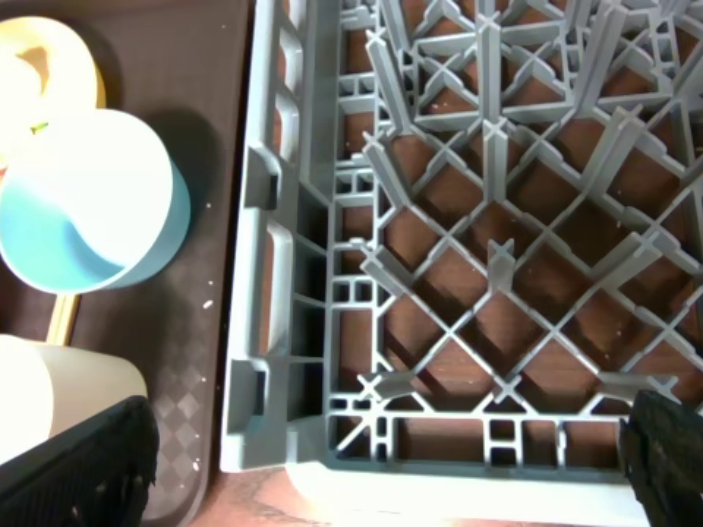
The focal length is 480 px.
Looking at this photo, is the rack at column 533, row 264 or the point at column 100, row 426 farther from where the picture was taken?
rack at column 533, row 264
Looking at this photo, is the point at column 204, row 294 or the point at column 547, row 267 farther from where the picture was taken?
point at column 204, row 294
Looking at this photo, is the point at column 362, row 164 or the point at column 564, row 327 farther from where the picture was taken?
point at column 362, row 164
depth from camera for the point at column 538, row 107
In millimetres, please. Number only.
269
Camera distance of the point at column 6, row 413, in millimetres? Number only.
243
